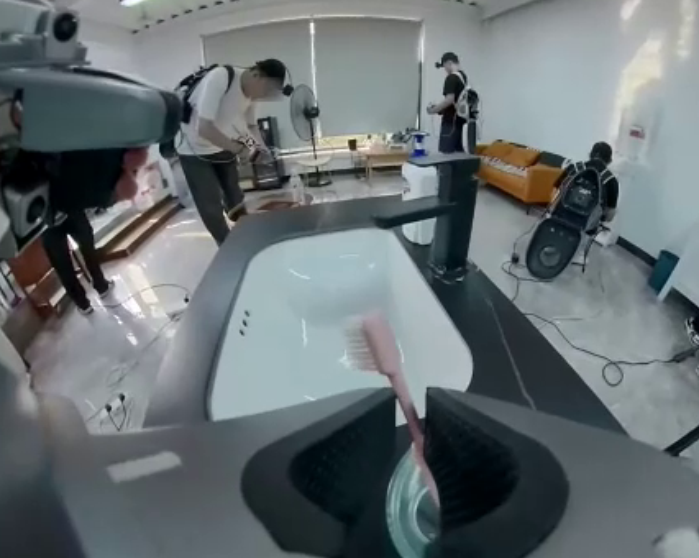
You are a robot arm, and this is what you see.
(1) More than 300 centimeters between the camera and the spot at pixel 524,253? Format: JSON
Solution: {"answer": false}
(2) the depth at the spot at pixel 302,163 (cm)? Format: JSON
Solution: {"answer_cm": 305.0}
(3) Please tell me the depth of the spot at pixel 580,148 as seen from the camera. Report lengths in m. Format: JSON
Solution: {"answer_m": 1.685}
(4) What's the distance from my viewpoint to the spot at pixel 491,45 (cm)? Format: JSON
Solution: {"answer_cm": 238.7}
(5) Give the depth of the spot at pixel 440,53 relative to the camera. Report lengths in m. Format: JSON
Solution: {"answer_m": 2.768}
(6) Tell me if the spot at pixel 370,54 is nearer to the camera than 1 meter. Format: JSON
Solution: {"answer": false}
